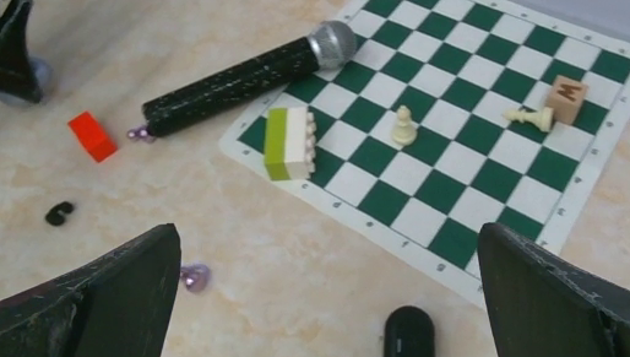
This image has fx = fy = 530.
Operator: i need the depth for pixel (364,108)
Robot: approx. 54.5cm
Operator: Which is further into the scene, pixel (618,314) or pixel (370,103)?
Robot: pixel (370,103)
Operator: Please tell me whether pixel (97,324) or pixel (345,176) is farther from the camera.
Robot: pixel (345,176)
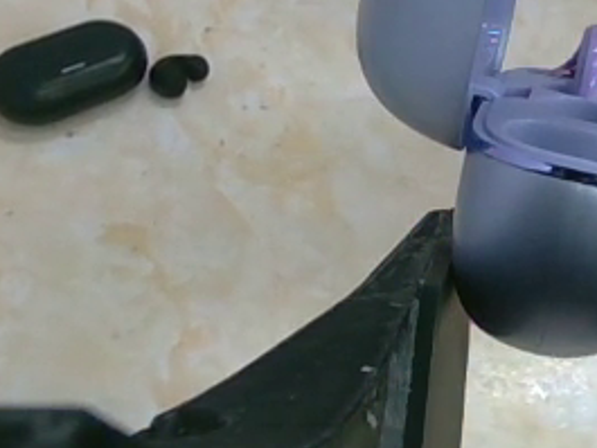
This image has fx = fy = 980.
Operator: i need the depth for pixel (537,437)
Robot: approx. 40.9cm
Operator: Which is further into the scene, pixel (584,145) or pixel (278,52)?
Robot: pixel (278,52)
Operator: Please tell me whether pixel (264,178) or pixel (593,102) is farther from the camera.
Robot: pixel (264,178)
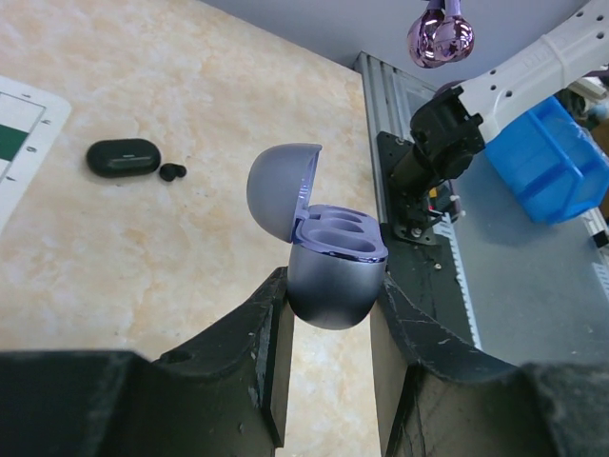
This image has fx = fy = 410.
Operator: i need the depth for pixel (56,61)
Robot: approx. 45.4cm
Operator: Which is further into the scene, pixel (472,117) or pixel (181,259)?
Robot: pixel (472,117)
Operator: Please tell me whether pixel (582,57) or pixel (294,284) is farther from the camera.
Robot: pixel (582,57)
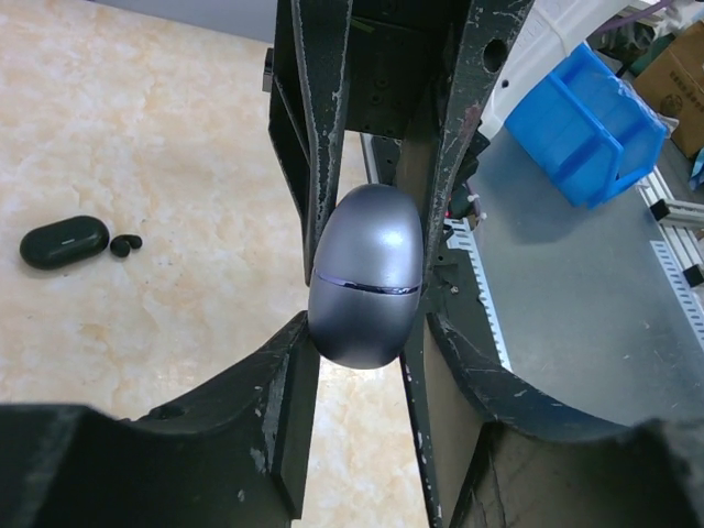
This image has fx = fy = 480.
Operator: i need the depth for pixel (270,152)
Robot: approx. 56.2cm
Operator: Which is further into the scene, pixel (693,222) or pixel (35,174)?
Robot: pixel (693,222)
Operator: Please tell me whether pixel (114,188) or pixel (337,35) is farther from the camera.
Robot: pixel (114,188)
